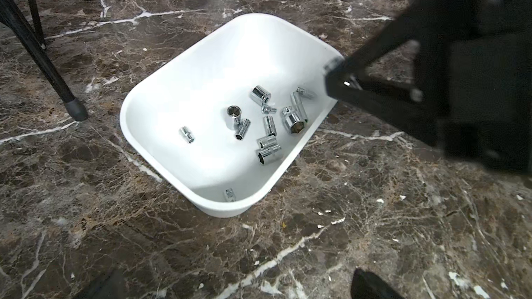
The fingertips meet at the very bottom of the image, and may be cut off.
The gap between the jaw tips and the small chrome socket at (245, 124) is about 21.1 centimetres.
